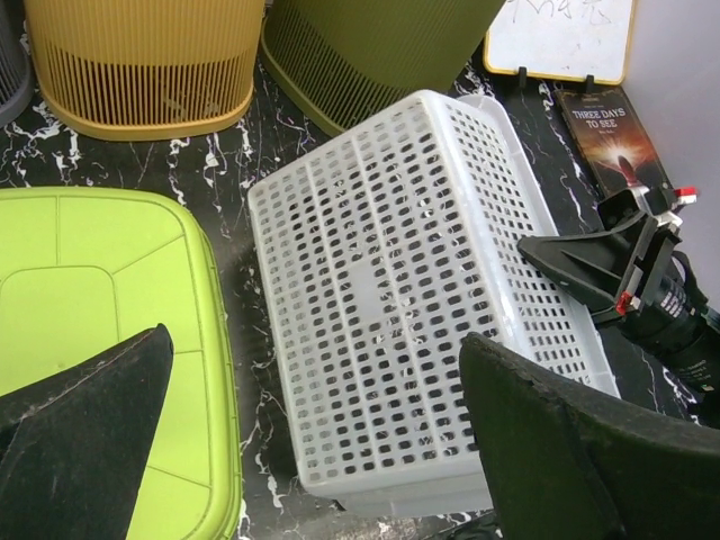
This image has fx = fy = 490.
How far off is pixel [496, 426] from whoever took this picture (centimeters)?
12.2
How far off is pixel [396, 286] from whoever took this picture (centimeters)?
35.4
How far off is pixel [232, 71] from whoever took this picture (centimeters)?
50.8
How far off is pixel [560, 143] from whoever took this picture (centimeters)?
80.5
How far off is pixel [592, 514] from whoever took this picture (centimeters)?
8.3
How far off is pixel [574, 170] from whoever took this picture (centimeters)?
79.1
